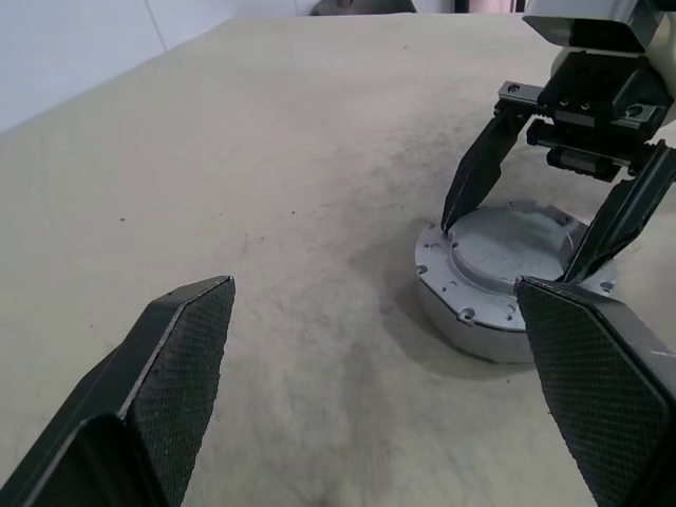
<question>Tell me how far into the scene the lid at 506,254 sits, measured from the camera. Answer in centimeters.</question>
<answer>I'd say 19.5 centimeters.</answer>
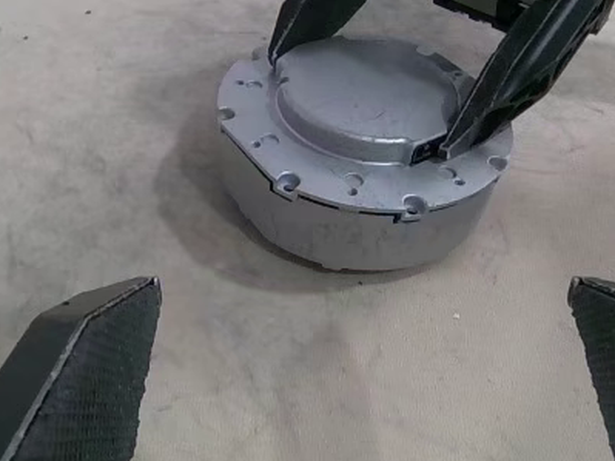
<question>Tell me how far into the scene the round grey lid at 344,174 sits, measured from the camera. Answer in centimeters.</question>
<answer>I'd say 17.4 centimeters.</answer>
